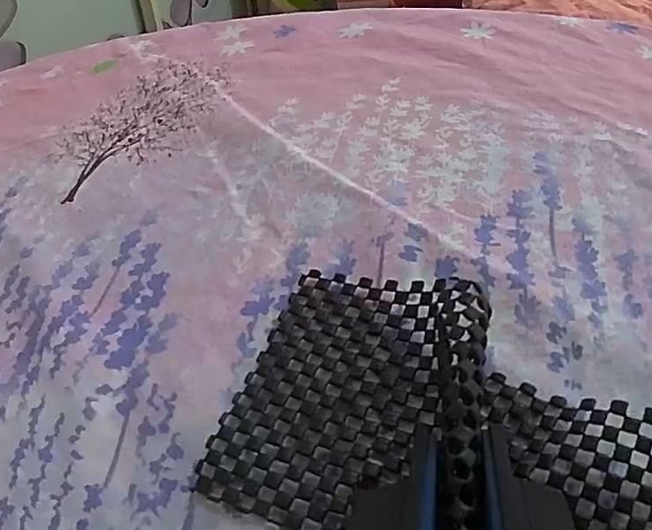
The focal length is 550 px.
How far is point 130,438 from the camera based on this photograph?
0.15m

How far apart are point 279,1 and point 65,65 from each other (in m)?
1.83

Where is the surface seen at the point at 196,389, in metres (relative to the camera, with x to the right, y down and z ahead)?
(-0.039, 0.035, 0.155)

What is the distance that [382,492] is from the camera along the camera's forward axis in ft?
0.30

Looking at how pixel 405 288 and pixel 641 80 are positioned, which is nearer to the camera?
pixel 405 288

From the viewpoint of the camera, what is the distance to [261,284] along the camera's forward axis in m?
0.18

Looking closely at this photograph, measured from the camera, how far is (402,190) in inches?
8.06

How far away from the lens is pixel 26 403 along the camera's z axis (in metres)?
0.16

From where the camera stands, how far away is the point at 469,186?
0.661ft

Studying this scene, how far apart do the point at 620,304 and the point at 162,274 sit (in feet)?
0.52

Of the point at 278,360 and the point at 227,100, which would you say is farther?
the point at 227,100

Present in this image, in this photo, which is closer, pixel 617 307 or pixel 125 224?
pixel 617 307

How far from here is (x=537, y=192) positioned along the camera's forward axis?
19.4cm

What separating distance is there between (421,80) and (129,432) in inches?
8.48

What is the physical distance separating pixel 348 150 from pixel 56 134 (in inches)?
7.81

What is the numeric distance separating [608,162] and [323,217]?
120 mm

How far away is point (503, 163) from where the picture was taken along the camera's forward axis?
0.688ft

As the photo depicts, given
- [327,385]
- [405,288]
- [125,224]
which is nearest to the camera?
[327,385]

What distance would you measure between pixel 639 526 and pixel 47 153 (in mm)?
329

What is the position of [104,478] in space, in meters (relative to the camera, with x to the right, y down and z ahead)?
(-0.067, 0.057, 0.139)

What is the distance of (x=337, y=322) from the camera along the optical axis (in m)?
0.16

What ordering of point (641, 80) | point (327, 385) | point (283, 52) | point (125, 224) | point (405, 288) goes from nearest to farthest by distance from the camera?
point (327, 385)
point (405, 288)
point (125, 224)
point (641, 80)
point (283, 52)

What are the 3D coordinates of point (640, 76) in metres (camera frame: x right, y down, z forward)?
(0.169, -0.112, 0.256)
